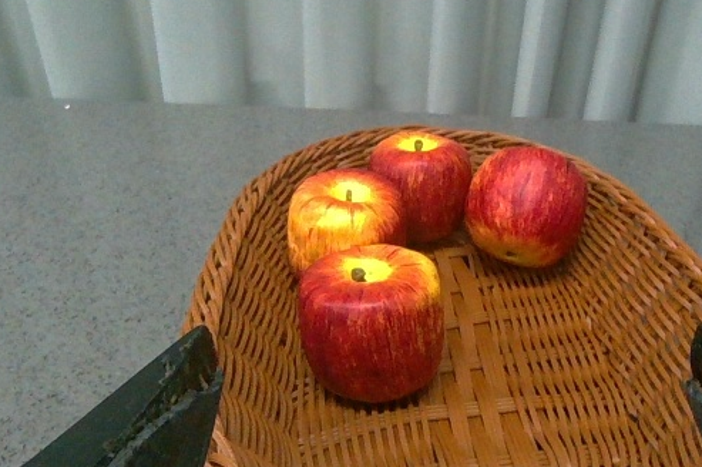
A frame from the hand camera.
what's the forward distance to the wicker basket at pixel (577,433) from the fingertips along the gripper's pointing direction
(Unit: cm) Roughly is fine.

The wicker basket at pixel (577,433): 9 centimeters.

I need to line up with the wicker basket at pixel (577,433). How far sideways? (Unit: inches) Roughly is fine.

Close to 3 inches to the right.

